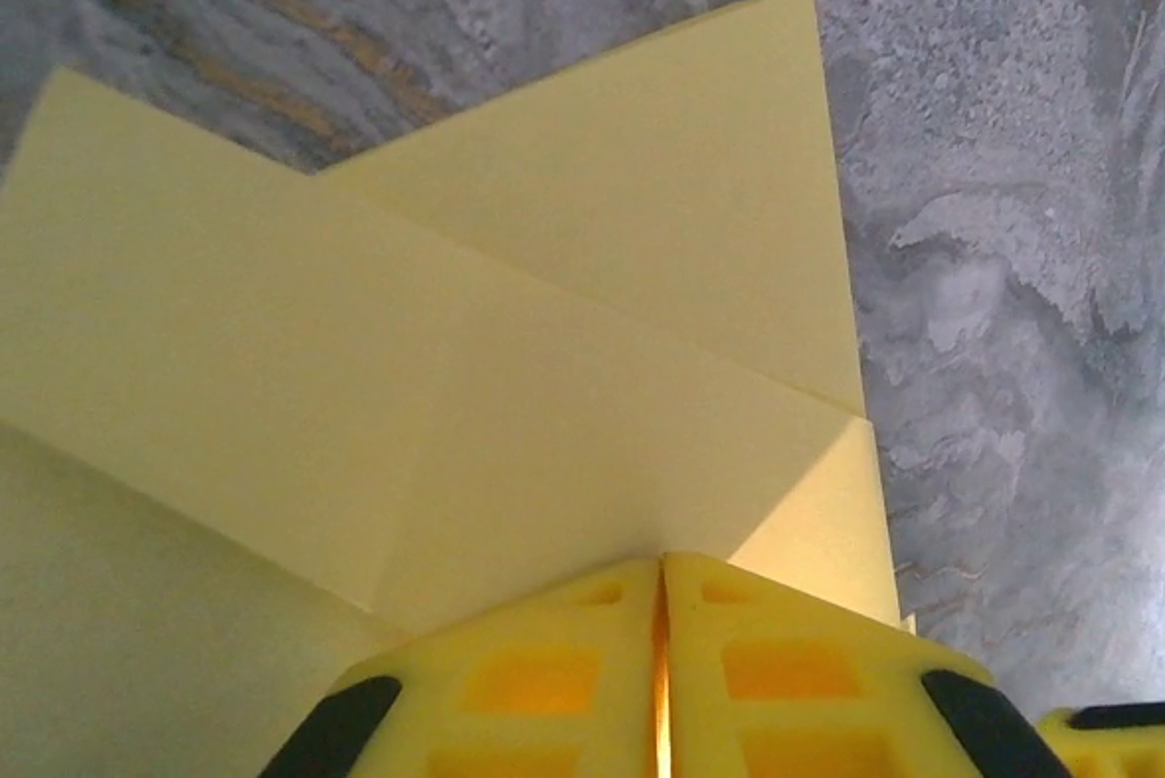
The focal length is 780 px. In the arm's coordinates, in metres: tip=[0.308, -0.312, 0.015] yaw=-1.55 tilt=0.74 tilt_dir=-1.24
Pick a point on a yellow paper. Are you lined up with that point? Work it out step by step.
Yellow paper: pixel (438, 432)
Where the gripper would land if it went straight down: (653, 596)
Gap right in the image ≈ -0.026 m
Gap up in the image ≈ 0.029 m
Image right, in the arm's axes = (cos(yaw), sin(yaw)) = (cos(-1.55), sin(-1.55)) = (0.021, -1.000)
Image up, in the arm's axes = (-sin(yaw), cos(yaw)) = (1.000, 0.021)
Move = gap right · image right + gap up · image up = -0.026 · (0.021, -1.000) + 0.029 · (1.000, 0.021) = (0.028, 0.027) m
Target = tip + move = (0.308, -0.312) + (0.028, 0.027) = (0.336, -0.285) m
Distance to move = √(0.028² + 0.027²) = 0.039 m
Lined up (within 0.02 m)? 0.039 ≥ 0.02, so no
